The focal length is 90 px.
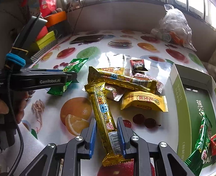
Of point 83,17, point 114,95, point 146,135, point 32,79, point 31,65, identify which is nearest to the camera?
point 32,79

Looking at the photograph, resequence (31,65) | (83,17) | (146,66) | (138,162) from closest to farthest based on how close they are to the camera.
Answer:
(138,162) → (146,66) → (31,65) → (83,17)

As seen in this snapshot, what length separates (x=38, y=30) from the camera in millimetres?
79

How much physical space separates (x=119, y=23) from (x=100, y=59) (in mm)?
390

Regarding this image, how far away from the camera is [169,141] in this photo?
10.5cm

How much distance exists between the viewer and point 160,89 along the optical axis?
158 millimetres

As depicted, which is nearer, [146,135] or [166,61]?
[146,135]

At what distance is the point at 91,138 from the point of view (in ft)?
0.251

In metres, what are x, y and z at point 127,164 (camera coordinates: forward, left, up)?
(0.094, -0.028, -0.103)

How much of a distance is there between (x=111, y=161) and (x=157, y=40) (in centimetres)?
47.6

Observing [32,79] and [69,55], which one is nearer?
[32,79]

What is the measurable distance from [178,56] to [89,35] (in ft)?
1.519

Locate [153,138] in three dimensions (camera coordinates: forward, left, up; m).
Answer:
(0.114, -0.069, -0.073)

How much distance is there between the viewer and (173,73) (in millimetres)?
166

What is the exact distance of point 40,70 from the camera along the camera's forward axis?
15.8 centimetres

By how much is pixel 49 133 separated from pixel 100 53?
262 millimetres

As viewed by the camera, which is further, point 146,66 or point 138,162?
point 146,66

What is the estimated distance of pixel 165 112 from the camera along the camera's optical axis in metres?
0.138

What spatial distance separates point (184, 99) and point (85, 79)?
20.6 centimetres

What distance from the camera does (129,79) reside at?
16.0 centimetres

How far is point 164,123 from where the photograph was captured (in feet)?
0.411

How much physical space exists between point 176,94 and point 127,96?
10.2 cm

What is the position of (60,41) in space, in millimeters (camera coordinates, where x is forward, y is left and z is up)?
(495, 297, 303)
